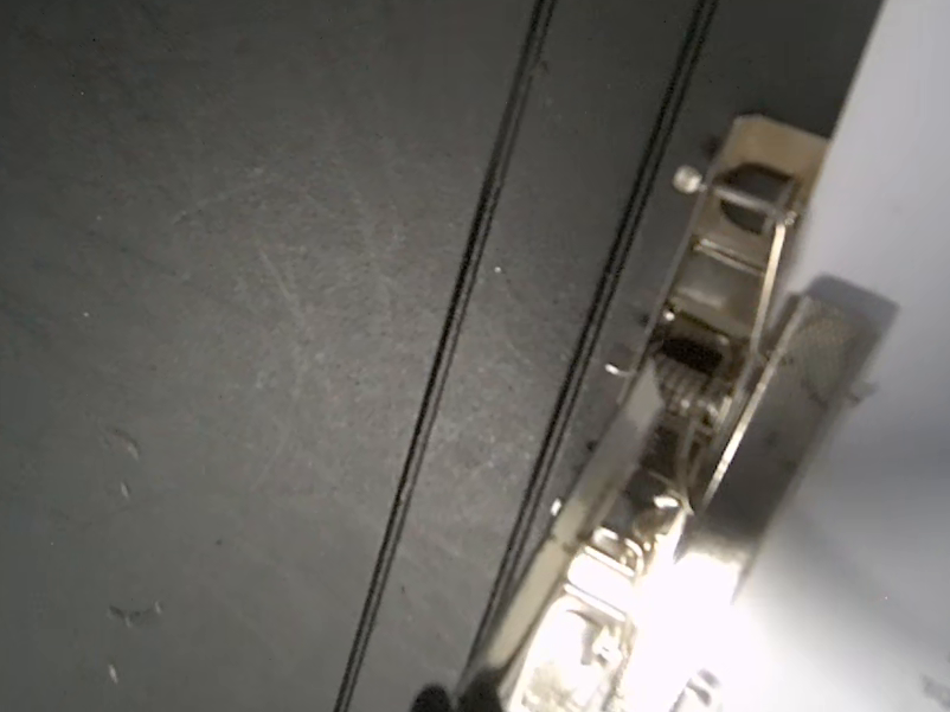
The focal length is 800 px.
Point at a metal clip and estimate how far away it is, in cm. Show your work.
Pixel: (743, 378)
Edge pixels: (592, 711), (824, 140)
Apparent size = sqrt((824 - 592)^2 + (711 - 140)^2) = 616 px
True size: about 8.7 cm
Depth = focal length * true size / apparent size = 800 * 8.7 / 616 = 11.3 cm
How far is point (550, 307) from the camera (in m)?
0.12
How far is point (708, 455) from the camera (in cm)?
10.7
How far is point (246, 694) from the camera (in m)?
0.15
